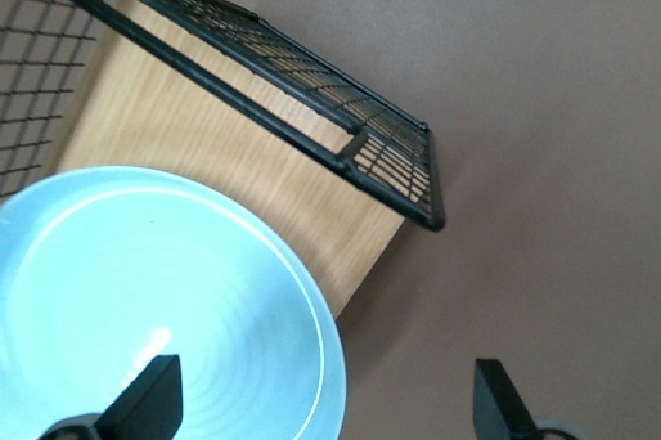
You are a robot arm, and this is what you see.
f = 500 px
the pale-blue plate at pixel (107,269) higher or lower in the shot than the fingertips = higher
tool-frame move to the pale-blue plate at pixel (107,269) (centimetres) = left 10.7, then up 1.5, then forward 6.6
